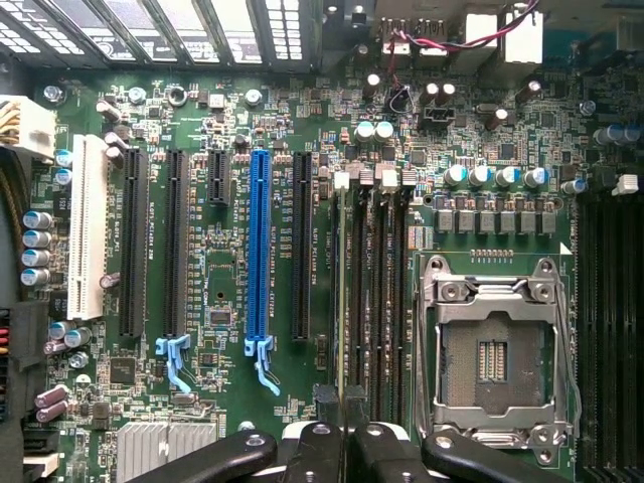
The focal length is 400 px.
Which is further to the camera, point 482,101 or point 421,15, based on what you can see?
point 482,101

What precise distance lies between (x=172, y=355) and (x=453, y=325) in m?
0.135

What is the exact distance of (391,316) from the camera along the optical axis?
0.644 feet

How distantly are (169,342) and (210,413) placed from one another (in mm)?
43

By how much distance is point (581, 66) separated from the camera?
20.3 cm

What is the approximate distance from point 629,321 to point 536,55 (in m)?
0.138

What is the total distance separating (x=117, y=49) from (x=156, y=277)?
111 mm

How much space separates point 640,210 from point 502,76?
0.323ft

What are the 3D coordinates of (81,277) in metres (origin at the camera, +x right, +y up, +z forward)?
(-0.111, -0.014, 0.182)

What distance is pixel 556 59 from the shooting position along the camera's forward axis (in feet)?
0.662

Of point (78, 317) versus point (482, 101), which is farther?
point (482, 101)

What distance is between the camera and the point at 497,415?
19.4 centimetres

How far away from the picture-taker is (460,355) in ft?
0.639

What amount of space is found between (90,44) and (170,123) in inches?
1.83

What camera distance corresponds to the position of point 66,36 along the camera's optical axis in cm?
17.2

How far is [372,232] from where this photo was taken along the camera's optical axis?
0.648 feet

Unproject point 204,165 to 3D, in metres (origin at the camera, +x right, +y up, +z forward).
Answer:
(-0.058, 0.040, 0.198)

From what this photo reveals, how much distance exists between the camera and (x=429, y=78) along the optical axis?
0.658 ft

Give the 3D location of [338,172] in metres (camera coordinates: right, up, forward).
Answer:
(0.008, 0.033, 0.181)

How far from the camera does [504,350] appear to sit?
7.71 inches
